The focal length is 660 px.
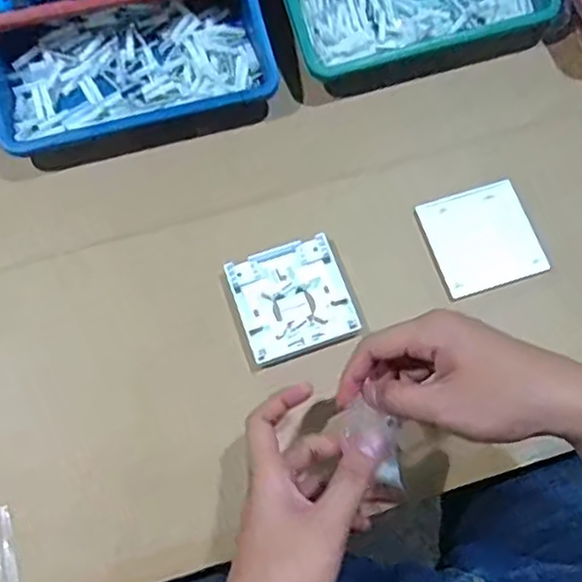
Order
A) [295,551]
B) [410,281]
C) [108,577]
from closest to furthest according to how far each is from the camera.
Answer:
[295,551]
[108,577]
[410,281]

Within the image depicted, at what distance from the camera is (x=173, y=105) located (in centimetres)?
56.9

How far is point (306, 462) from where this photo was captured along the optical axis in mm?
449

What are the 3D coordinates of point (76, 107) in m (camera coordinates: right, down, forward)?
(-0.187, -0.160, 0.580)

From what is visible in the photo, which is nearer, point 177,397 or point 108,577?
point 108,577

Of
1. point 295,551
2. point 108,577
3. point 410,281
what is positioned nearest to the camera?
point 295,551

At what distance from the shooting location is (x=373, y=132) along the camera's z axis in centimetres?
58.0

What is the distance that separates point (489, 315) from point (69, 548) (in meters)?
0.373

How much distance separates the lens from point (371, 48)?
0.583 meters

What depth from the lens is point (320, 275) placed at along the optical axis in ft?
1.747

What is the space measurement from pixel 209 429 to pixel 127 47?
1.113 ft

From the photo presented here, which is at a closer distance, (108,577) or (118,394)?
(108,577)

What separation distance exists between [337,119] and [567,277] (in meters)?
0.237

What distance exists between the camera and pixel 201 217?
580mm

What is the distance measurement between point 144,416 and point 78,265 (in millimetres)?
137

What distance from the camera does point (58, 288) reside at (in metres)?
0.539

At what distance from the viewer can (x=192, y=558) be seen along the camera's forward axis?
18.73 inches

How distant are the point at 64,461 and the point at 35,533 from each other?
54mm

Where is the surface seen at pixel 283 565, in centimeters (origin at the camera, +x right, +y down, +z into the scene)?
(-0.4, 15.2, 36.1)

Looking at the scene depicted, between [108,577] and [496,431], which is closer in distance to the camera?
[496,431]

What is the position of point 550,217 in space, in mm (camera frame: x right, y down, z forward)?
(217, -62, 547)

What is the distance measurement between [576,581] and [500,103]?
38.2 cm

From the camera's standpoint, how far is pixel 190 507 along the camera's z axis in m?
0.486
